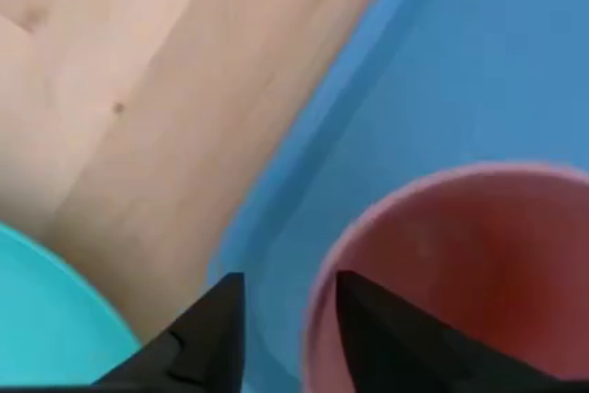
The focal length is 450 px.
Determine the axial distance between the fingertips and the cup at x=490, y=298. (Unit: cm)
2.8cm ahead.
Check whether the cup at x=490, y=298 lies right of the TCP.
yep
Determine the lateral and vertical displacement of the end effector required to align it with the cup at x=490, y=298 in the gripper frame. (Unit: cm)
Move the gripper 6.9cm right and 2.1cm down.
